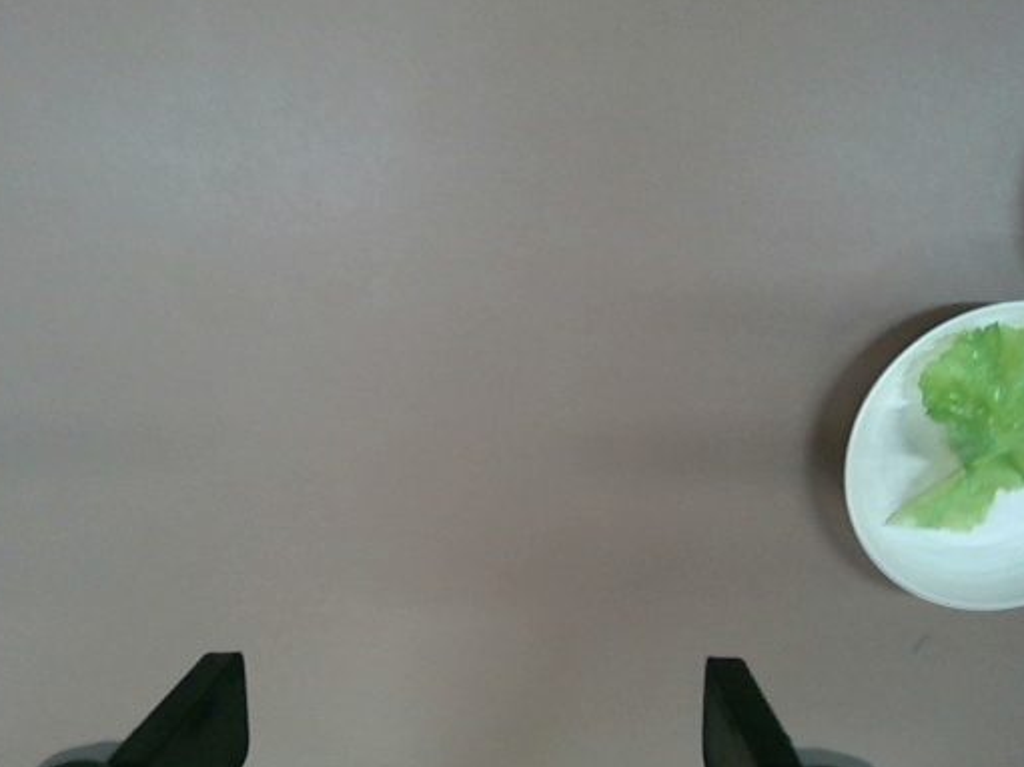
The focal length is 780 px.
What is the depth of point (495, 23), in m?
0.50
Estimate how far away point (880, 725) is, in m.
0.62
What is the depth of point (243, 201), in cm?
52.9
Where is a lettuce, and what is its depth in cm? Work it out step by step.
Position in the image: (1012, 409)
Edge pixels: (980, 523), (1020, 326)
Apparent size = sqrt((1020 - 980)^2 + (523 - 326)^2) = 201 px
Actual size ≈ 14.4 cm
Depth = focal length * actual size / apparent size = 780 * 14.4 / 201 = 55.9 cm
